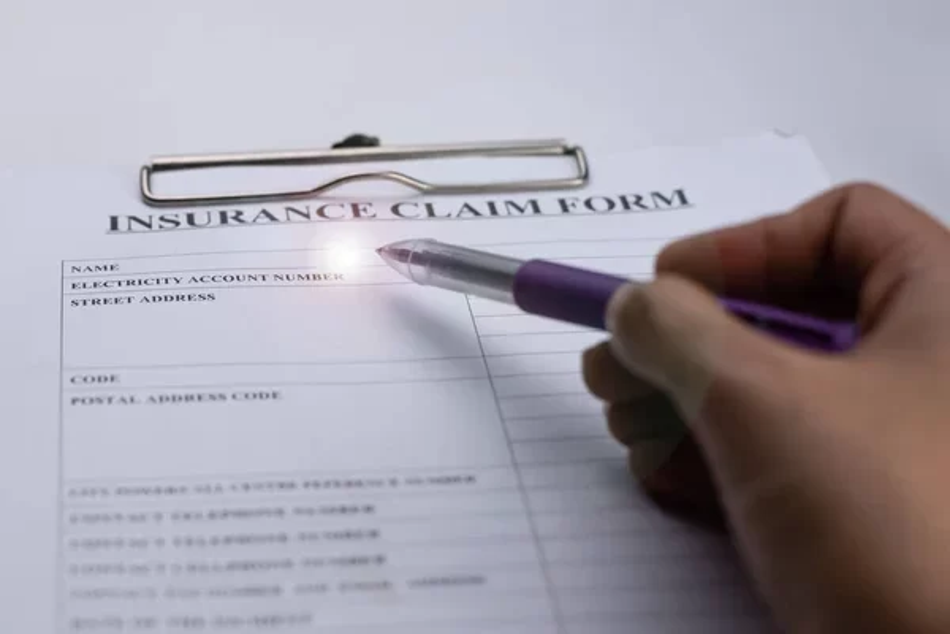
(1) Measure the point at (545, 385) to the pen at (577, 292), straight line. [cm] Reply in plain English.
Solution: Close to 4.3cm.
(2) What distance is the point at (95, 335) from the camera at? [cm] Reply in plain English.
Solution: Roughly 51.4cm from the viewpoint.
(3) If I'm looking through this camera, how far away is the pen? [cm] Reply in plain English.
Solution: 48.4cm or so.
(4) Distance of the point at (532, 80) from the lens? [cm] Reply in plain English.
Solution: Roughly 66.5cm.
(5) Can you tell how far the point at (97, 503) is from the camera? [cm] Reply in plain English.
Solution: It's about 47.1cm away.
